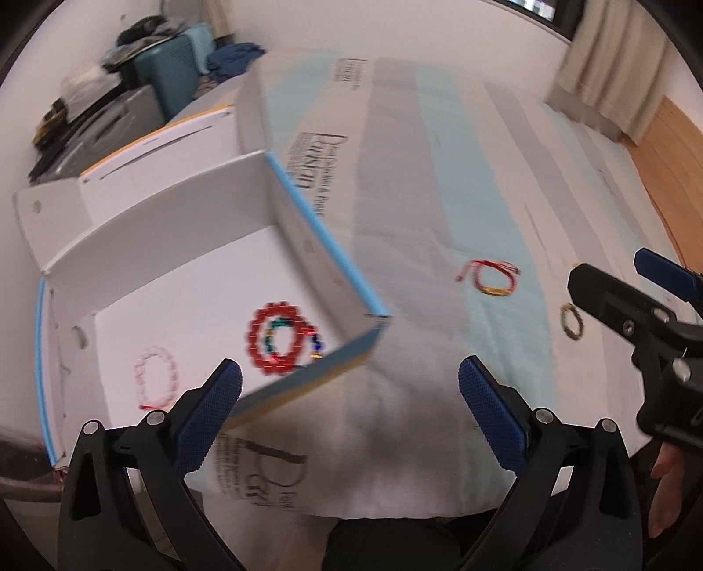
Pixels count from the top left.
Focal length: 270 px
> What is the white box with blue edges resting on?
The white box is on a striped sheet.
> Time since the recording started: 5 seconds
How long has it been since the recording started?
It has been 5 seconds since the recording started.
> Calculate the distance from point <134, 387> to the striped bed sheet at <418, 185>. (Unit: centimetres) Leave out the unit.
52
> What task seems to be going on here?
Sorting bracelets into a box
> does the white box at <176, 211> exceed 10 cm in distance from the camera
(yes/no)
yes
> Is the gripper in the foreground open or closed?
Open
